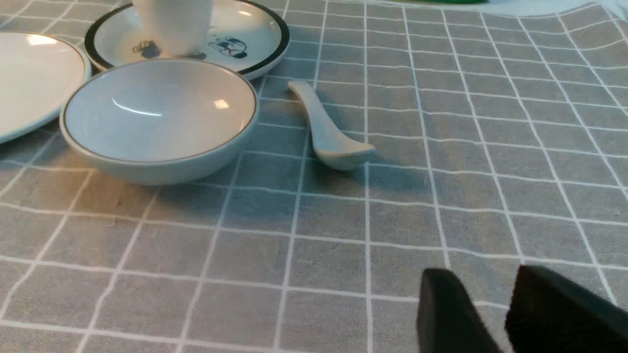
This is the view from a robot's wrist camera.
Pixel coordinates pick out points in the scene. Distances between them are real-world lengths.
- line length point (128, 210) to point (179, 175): 2 inches
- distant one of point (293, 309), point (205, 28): point (205, 28)
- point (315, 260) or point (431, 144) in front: point (315, 260)
